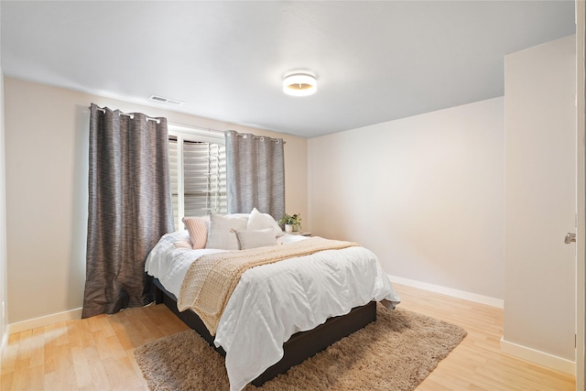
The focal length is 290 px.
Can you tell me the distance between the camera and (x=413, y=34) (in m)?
1.99

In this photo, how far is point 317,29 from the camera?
1.94m

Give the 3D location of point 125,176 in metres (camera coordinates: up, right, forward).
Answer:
(0.22, -1.87, 3.22)

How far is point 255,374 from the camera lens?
1771 millimetres

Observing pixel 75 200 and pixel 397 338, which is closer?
pixel 397 338

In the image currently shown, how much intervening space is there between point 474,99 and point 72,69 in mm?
4081

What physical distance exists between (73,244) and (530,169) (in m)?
4.24

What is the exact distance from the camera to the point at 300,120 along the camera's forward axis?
4.14 meters

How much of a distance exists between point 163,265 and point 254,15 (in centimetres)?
242

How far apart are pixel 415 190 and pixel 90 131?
156 inches

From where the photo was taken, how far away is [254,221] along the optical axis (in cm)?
356

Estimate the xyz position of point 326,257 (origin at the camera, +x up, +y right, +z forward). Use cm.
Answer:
(-54, 29, 250)

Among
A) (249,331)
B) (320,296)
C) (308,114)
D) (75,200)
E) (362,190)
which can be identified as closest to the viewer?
(249,331)

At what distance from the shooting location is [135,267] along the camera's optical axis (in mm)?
3246

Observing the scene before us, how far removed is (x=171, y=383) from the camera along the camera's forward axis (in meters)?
1.94

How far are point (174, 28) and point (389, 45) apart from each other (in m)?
1.52

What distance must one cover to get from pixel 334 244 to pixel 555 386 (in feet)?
5.98

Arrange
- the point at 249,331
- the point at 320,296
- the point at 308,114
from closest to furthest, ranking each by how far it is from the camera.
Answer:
1. the point at 249,331
2. the point at 320,296
3. the point at 308,114

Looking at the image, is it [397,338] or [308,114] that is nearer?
[397,338]

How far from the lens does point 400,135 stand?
409 cm

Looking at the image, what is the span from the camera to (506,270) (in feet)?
7.59

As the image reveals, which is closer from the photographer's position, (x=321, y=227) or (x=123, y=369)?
(x=123, y=369)

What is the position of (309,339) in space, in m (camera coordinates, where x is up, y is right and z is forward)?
(-1.10, 0.12, 2.21)
